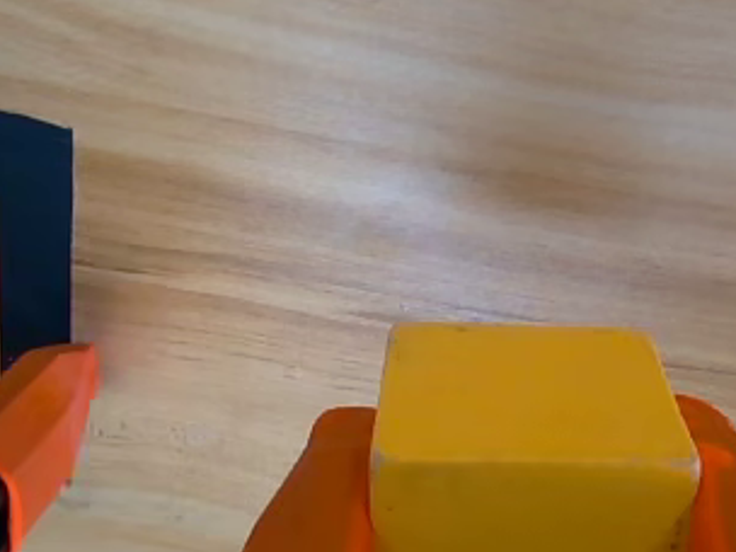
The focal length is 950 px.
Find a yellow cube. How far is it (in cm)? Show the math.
Position in the image: (533, 475)
Edge pixels: (371, 495), (693, 495)
Size in pixels = 693 - 371 = 322 px
True size ≈ 4.0 cm
Depth = focal length × true size / size in pixels = 950 × 4.0 / 322 = 11.8 cm
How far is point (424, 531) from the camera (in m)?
0.12
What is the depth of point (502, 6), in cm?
21.3
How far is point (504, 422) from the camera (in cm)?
12.3
